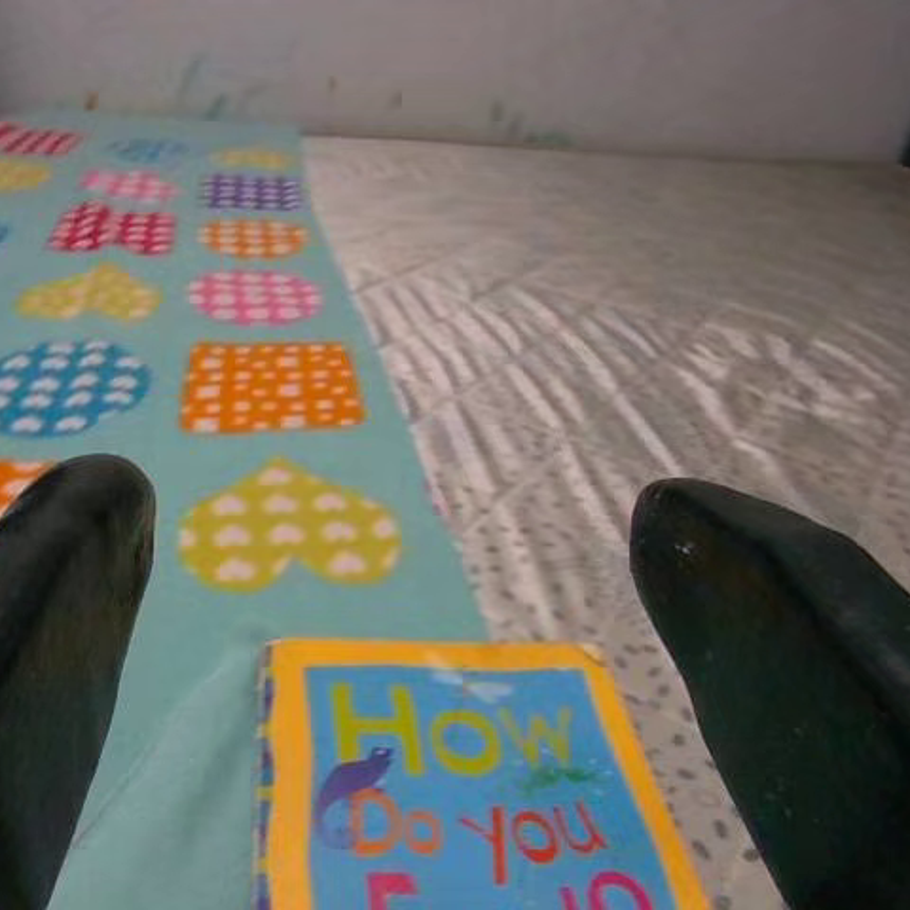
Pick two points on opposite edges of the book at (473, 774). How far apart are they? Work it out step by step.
Real size ≈ 16.4 cm
Opposite edges: (258, 774), (651, 774)
Size in the image = 651 - 258 = 393 px
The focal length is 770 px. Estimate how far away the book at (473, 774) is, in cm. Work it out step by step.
Depth = focal length · real size / size in the image = 770 · 16.4 / 393 = 32.1 cm
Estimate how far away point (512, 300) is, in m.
0.776
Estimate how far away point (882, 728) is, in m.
0.059
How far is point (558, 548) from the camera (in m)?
0.459
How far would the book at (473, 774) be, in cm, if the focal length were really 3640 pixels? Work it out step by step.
Depth = focal length · real size / size in the image = 3640 · 16.4 / 393 = 151.9 cm
